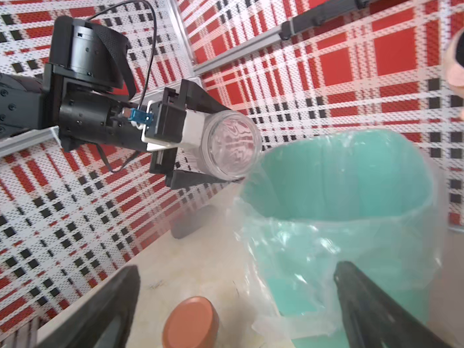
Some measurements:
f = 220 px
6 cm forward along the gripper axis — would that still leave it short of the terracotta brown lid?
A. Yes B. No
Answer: A
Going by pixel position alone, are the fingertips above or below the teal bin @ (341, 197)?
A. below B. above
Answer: A
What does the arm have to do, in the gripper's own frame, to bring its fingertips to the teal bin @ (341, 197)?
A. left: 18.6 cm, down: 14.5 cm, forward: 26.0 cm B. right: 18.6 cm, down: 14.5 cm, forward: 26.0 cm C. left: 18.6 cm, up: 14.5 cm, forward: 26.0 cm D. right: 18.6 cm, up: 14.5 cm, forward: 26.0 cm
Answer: B
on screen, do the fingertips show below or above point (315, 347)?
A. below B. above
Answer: B
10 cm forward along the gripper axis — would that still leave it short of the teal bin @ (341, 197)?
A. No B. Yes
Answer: B
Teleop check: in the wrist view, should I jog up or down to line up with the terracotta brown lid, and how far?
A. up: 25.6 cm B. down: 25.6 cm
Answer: B
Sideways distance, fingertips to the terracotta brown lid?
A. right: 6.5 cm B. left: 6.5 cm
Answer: B
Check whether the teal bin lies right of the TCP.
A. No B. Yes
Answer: B
